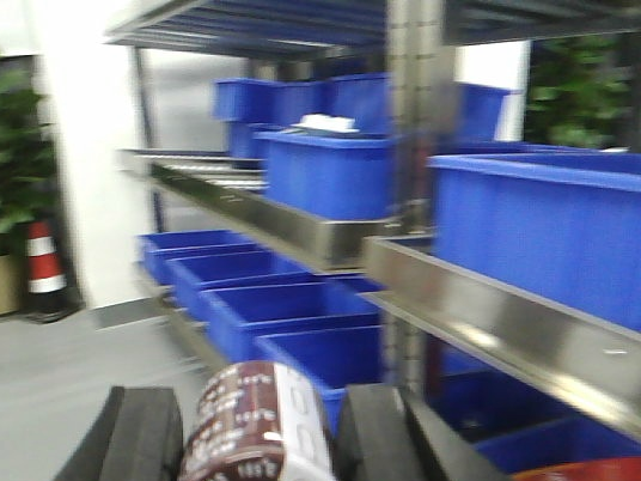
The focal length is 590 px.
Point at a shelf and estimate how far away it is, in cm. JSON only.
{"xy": [498, 324], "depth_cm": 78.5}
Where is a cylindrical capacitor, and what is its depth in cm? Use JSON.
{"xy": [258, 460], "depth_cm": 9.5}
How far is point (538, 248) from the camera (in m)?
0.73
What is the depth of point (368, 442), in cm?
9.7
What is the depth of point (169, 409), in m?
0.11
